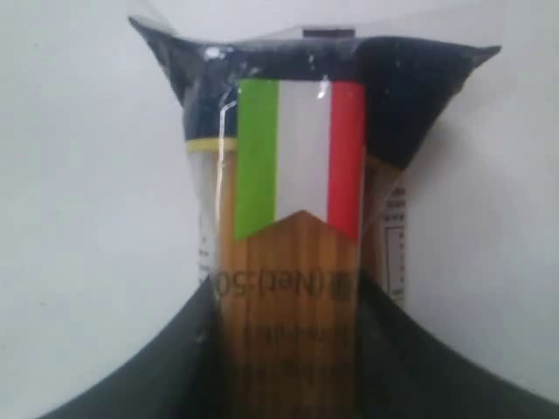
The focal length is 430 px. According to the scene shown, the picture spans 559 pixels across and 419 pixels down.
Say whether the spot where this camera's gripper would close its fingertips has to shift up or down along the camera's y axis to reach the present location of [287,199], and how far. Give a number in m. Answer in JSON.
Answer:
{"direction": "up", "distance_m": 0.032}

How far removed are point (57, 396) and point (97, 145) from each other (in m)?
0.09

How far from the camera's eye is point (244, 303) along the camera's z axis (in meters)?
0.09

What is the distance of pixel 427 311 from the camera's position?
135 millimetres

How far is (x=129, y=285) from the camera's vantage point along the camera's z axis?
0.15 metres

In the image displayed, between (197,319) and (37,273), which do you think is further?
(37,273)

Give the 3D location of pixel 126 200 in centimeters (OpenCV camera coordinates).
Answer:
(-5.2, 0.3, 14.6)

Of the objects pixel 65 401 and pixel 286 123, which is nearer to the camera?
pixel 286 123

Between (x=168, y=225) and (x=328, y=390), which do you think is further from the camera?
(x=168, y=225)

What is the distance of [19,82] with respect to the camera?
0.492ft

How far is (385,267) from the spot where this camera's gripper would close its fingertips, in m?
0.04

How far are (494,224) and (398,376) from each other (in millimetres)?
81

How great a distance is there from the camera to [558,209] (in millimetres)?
130

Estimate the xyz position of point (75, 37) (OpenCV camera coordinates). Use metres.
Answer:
(-0.069, -0.052, 0.147)

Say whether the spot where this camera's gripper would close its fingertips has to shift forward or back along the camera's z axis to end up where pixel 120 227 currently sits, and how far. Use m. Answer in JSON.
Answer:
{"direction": "forward", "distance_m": 0.026}

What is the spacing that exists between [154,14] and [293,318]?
11.1cm

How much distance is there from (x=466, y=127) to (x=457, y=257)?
4.0 centimetres

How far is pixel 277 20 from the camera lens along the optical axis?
139mm

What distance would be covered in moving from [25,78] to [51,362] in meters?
0.10

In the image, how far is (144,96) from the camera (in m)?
0.14

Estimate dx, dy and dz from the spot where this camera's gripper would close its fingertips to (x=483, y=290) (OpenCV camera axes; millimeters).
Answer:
(61, -3, 13)

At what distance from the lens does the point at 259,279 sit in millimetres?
85

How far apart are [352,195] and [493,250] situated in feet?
0.23

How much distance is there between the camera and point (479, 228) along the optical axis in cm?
13.3

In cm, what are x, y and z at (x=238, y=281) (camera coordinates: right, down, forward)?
(-0.8, 1.8, 8.6)
